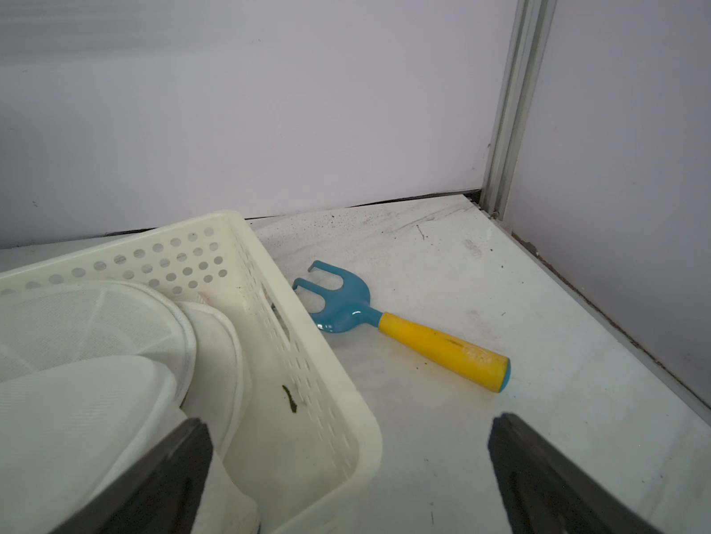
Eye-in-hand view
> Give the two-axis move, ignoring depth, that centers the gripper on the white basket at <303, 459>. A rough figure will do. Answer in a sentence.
Slide 29 mm left and 101 mm down.
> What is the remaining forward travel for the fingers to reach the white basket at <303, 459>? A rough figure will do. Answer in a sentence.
That'd be 54 mm.
